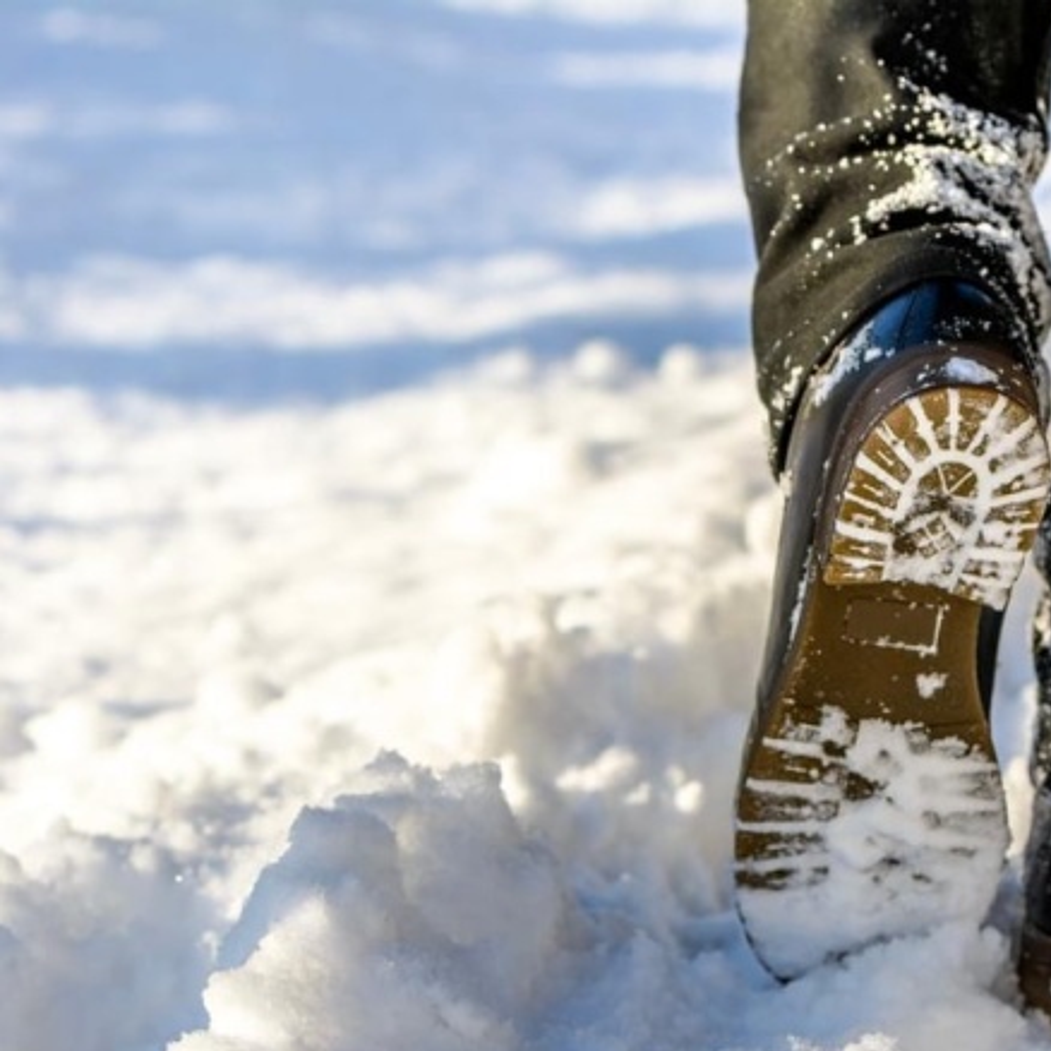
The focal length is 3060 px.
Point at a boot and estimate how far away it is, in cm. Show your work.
Position in the image: (889, 632)
Edges: (831, 958), (951, 281)
Size in pixels = √((951 − 831)² + (958 − 281)²) = 688 px
Real size ≈ 27.3 cm
Distance from the camera = focal length × real size / size in pixels = 3060 × 27.3 / 688 = 121.4 cm
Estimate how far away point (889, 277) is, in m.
1.210
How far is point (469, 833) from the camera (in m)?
1.319
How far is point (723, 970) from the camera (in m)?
1.321
